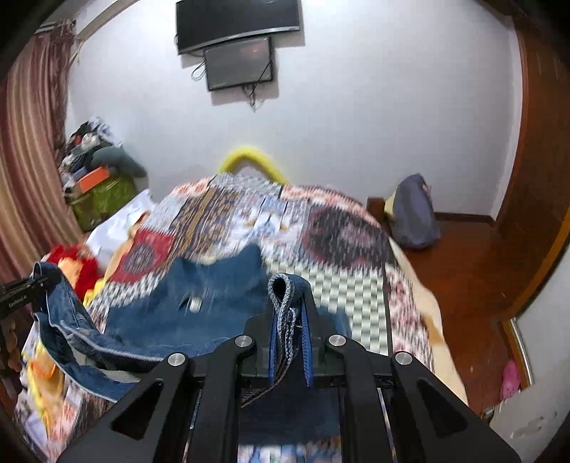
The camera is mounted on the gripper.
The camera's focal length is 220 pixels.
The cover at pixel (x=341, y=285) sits 39.4cm from the camera.
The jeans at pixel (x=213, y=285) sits 35.1cm from the camera.
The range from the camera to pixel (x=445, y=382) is 20.9cm.
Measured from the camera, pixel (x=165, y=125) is 121.5cm away.
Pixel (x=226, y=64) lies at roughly 91.0cm from the camera.
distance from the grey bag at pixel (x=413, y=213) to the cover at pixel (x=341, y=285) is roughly 109.7cm
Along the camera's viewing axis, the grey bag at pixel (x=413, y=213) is 121.0cm out.
